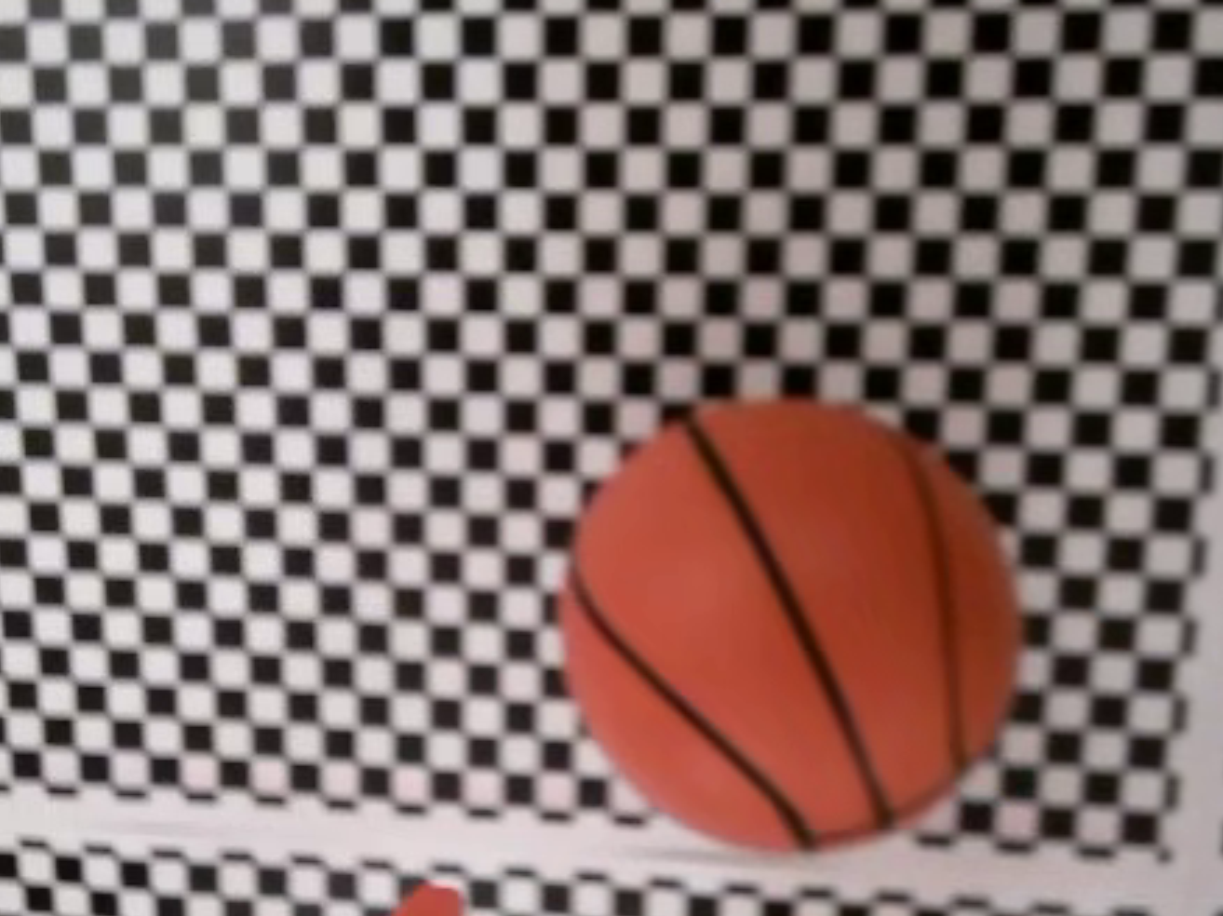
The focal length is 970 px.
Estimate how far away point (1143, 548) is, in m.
0.156
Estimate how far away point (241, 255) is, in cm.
15.7
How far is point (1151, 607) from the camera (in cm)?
15.8
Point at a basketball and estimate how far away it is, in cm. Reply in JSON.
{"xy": [794, 621], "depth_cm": 11.4}
